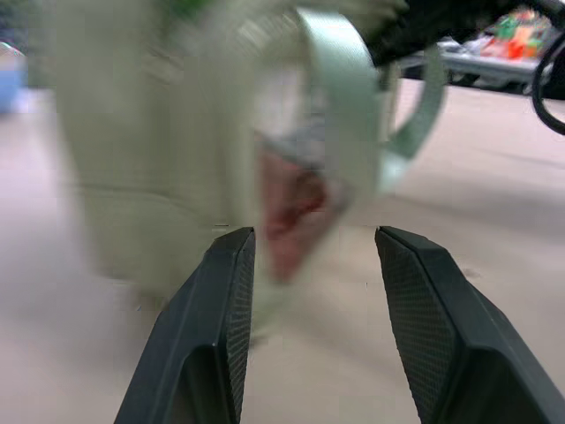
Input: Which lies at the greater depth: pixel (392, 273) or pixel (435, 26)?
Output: pixel (435, 26)
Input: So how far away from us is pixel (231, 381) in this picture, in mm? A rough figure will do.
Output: 63 millimetres
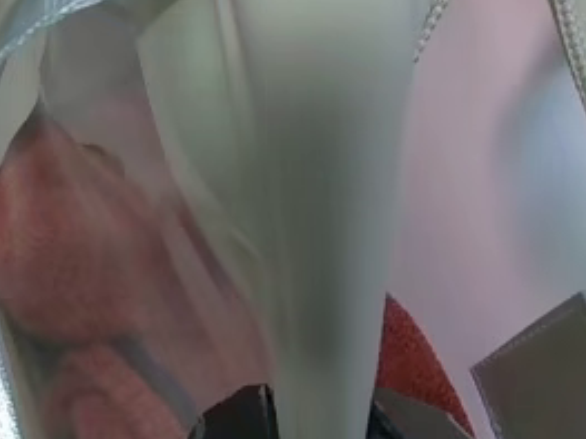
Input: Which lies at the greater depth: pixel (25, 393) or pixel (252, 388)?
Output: pixel (25, 393)
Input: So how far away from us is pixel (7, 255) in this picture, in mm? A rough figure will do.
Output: 141 millimetres
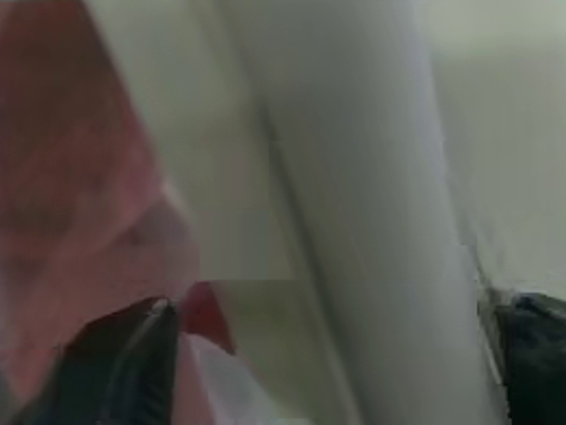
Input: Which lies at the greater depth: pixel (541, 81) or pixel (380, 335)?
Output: pixel (541, 81)
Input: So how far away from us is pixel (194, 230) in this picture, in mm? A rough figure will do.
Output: 77 millimetres
